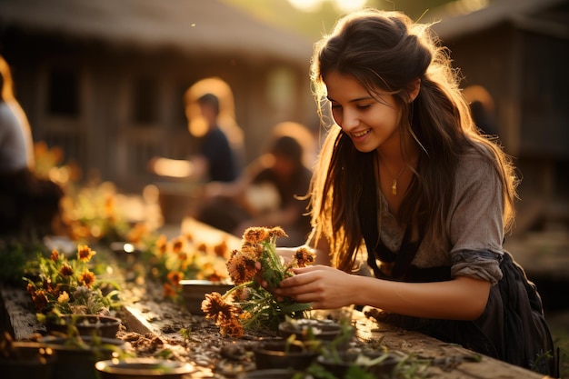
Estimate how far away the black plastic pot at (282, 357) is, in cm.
220.1
